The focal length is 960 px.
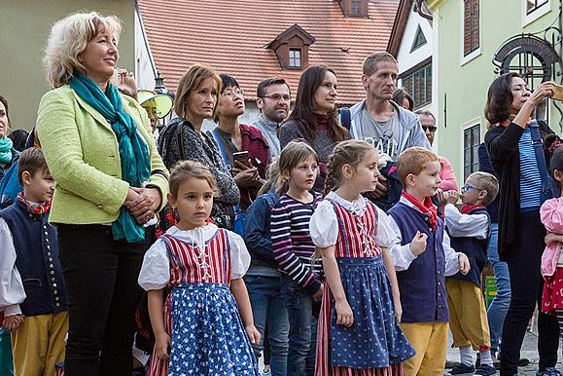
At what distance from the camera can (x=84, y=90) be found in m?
4.73

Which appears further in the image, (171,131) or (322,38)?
(322,38)

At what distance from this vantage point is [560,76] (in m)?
20.3

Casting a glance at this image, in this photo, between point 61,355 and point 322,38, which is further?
point 322,38

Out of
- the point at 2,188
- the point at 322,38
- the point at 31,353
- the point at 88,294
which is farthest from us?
the point at 322,38

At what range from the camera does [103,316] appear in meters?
4.58

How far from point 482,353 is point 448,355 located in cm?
143

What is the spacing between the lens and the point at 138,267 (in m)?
4.74

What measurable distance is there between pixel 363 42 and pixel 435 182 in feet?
114

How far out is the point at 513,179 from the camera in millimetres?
6547

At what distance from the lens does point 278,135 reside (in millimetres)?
6691

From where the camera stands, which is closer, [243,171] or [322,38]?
[243,171]

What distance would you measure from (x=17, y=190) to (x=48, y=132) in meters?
1.74

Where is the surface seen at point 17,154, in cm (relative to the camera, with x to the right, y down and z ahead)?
(-196, -25, 711)

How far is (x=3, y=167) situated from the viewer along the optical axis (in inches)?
269

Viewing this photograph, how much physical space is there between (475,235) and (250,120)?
26.1 m

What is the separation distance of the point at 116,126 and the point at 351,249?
1.49 metres

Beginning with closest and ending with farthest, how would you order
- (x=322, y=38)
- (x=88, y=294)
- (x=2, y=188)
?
1. (x=88, y=294)
2. (x=2, y=188)
3. (x=322, y=38)

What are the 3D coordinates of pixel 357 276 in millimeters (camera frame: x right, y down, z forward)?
(417, 485, 5314)

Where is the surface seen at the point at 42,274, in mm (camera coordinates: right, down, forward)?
(-1383, 497, 5515)

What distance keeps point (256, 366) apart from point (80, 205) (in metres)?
1.14

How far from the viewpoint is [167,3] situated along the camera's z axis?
37097 millimetres

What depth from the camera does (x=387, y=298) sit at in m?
5.35
